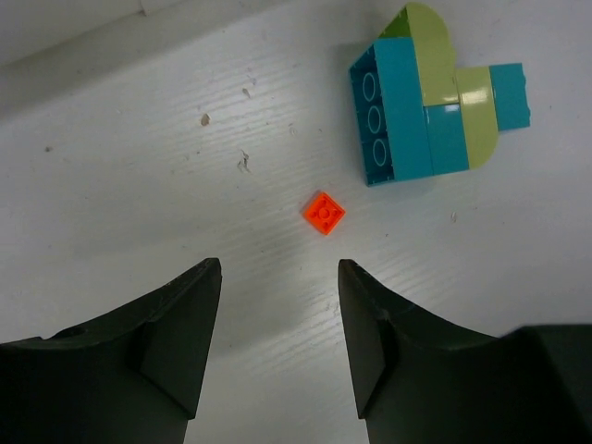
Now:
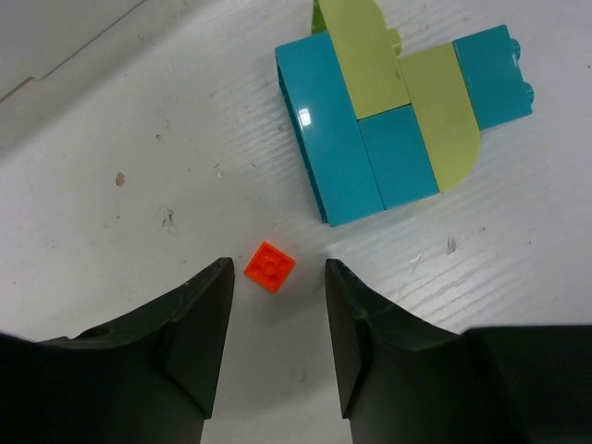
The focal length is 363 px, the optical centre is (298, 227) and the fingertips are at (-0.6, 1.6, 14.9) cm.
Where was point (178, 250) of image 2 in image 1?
[248, 189]
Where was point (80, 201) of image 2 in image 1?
[164, 132]
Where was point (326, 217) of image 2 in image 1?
[392, 174]
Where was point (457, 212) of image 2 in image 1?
[462, 193]
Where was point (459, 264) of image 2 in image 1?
[455, 233]
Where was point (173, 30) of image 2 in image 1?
[270, 4]
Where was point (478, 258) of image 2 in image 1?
[468, 231]
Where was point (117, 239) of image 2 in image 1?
[194, 171]
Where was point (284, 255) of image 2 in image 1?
[337, 206]
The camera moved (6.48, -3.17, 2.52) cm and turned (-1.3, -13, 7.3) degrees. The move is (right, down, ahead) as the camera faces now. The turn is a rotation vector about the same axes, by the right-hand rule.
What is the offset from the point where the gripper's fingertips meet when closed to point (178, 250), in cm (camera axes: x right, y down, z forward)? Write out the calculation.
In image 1: (248, 189)
Lens distortion: small
With the camera's turn undone = (248, 189) rotated by (1.3, 13, -7.3) degrees = (326, 182)
Disparity in x = 326 - 178 = 148 px
Pixels from centre = 326 - 298 = 28 px
Depth = (focal length * move right - pixels from centre * move ahead) / disparity = (363 * 6.48 - 28 * 2.52) / 148 = (2352.24 - 70.56) / 148 = 2281.68 / 148 = 15.4 cm
Right of the camera = (x - centre x) * depth / focal length = (178 - 298) * 15.4 / 363 = -5.1 cm
Down from the camera = (y - centre y) * depth / focal length = (250 - 227) * 15.4 / 363 = 1.0 cm
From the fingertips = (right, down, depth) - fingertips = (-5.1, 1.0, 15.4) - (-0.6, 1.6, 14.9) = (-4.5, -0.6, 0.5) cm
Between the fingers? maybe
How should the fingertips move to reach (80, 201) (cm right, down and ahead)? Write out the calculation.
In image 1: (164, 132)
Lens distortion: small
With the camera's turn undone = (164, 132) rotated by (1.3, 13, -7.3) degrees = (240, 141)
Disparity in x = 240 - 80 = 160 px
Pixels from centre = 240 - 298 = -58 px
Depth = (focal length * move right - pixels from centre * move ahead) / disparity = (363 * 6.48 - (-58) * 2.52) / 160 = (2352.24 - (-146.16)) / 160 = 2498.4 / 160 = 15.6 cm
Right of the camera = (x - centre x) * depth / focal length = (80 - 298) * 15.6 / 363 = -9.4 cm
Down from the camera = (y - centre y) * depth / focal length = (201 - 227) * 15.6 / 363 = -1.1 cm
From the fingertips = (right, down, depth) - fingertips = (-9.4, -1.1, 15.6) - (-0.6, 1.6, 14.9) = (-8.8, -2.7, 0.7) cm
Between the fingers? no
